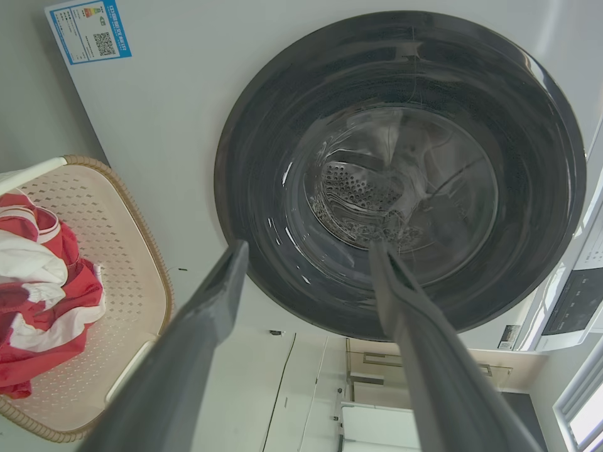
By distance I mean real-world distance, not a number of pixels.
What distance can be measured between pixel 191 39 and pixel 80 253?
0.33m

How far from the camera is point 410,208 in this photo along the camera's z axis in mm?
464

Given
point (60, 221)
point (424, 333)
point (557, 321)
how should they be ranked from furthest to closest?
point (557, 321)
point (60, 221)
point (424, 333)

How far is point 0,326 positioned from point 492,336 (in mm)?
708

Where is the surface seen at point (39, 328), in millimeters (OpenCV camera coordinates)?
(-331, 128, 367)

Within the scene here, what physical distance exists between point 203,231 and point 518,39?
478 millimetres

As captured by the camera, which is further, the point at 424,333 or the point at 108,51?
the point at 108,51

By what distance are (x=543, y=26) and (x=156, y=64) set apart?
44.4 centimetres

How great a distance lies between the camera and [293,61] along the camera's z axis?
13.82 inches

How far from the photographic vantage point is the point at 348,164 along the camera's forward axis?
1.495ft

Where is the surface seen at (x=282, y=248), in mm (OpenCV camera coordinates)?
(-31, 38, 501)

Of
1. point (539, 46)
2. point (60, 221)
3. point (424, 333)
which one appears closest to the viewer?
point (424, 333)

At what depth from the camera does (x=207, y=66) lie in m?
0.38

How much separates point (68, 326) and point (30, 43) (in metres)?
0.40

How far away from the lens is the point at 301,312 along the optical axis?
0.53m

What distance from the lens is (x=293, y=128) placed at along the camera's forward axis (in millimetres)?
397

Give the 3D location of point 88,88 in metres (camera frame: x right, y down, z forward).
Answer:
(-0.290, -0.188, 0.413)

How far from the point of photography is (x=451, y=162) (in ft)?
1.31

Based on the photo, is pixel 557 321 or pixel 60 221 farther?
pixel 557 321

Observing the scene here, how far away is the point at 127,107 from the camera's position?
16.50 inches

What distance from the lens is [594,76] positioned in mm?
321

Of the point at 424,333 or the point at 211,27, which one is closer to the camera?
the point at 424,333

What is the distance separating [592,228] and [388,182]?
307mm
